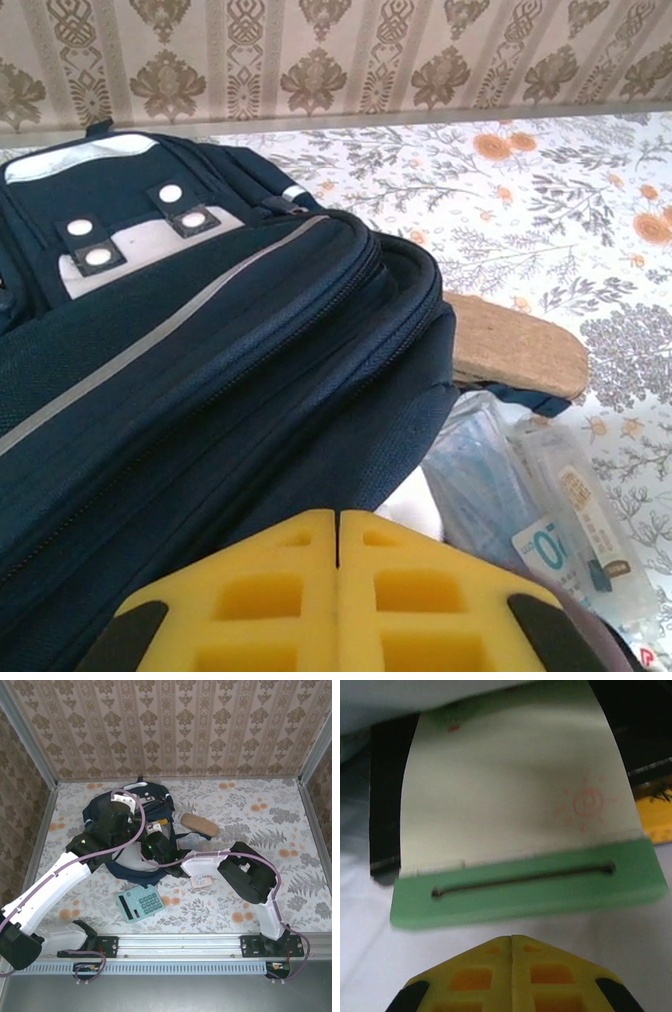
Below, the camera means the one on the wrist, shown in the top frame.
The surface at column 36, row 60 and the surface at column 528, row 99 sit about 0.520 m from each other.
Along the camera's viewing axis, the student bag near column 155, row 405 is 0.146 m out.
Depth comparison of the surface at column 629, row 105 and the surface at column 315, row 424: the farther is the surface at column 629, row 105.
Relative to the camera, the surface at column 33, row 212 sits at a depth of 0.334 m.
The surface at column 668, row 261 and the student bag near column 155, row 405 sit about 0.542 m from each other.
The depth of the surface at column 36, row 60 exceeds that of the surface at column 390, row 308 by 0.283 m.
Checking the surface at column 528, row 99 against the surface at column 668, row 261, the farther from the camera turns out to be the surface at column 528, row 99.
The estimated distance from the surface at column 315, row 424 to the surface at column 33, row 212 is 0.277 m.
